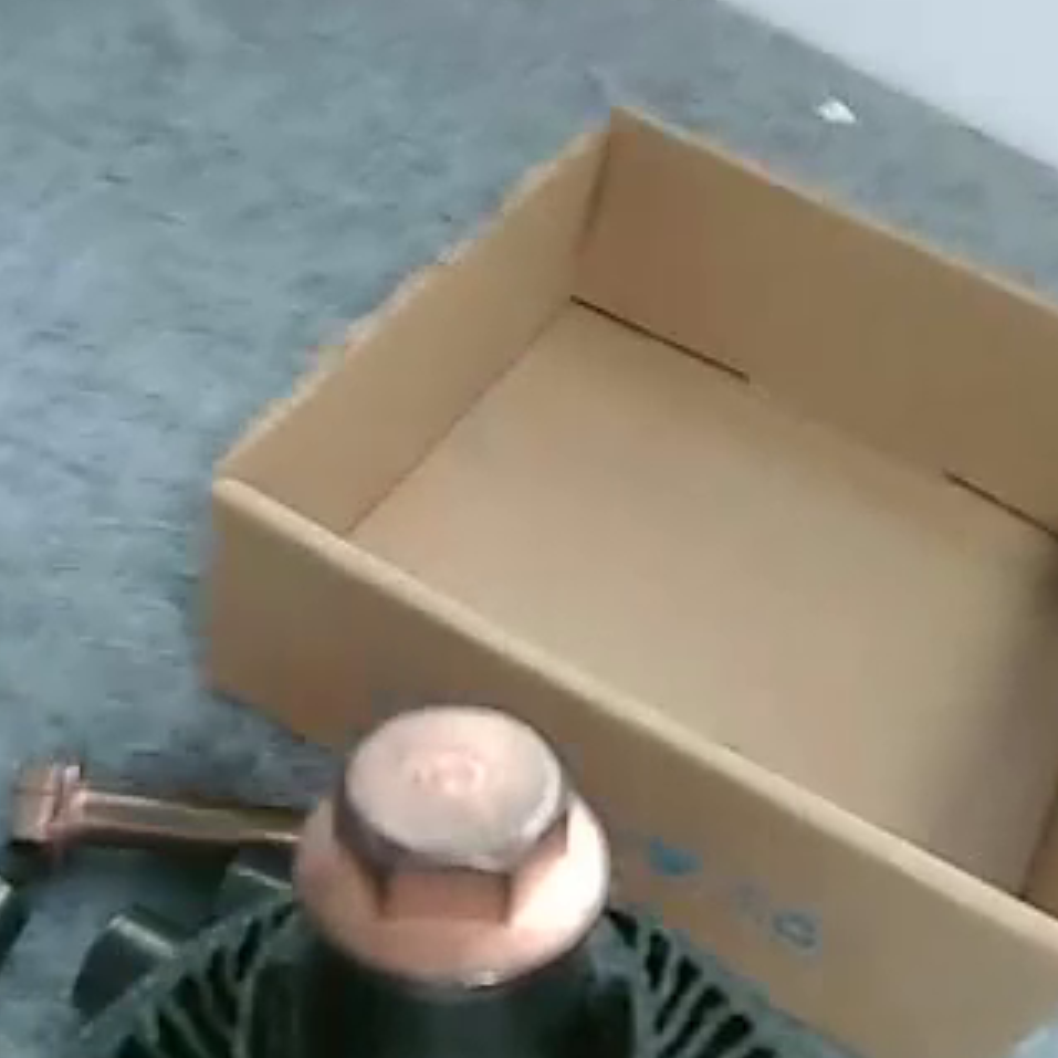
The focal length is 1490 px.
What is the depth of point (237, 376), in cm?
32.9
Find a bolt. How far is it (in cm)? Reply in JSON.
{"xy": [58, 810], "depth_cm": 23.8}
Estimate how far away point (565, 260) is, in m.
0.35
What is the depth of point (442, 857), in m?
0.10
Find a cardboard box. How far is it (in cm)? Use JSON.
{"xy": [830, 538], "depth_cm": 33.1}
